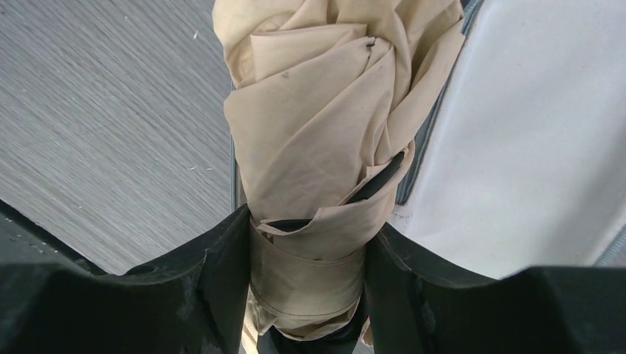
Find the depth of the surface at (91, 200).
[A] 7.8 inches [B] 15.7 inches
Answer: [A]
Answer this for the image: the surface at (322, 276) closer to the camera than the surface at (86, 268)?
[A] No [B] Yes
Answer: [B]
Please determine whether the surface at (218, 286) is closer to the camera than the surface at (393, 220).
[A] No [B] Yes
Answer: [B]
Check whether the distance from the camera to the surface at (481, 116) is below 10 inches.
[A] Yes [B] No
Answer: [A]
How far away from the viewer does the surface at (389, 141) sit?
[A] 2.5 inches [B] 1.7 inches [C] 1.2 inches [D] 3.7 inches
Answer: [D]
